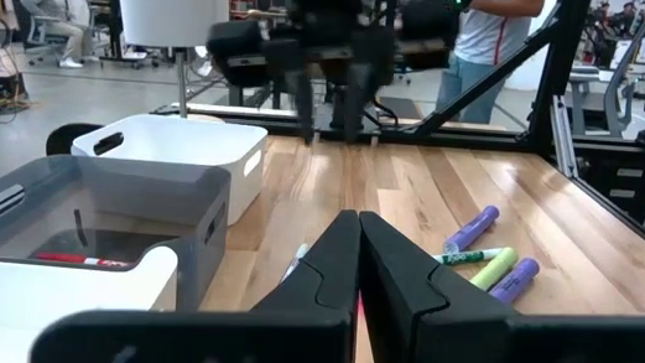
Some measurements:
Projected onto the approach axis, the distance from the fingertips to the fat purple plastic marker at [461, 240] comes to 28.3 cm.
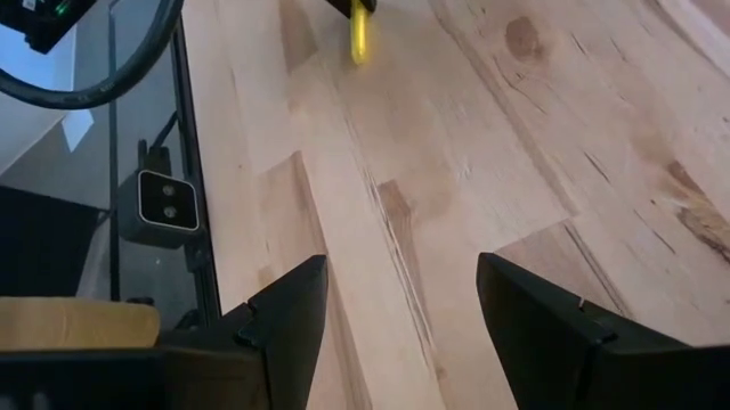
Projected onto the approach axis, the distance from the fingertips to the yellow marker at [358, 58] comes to 17.8 cm.
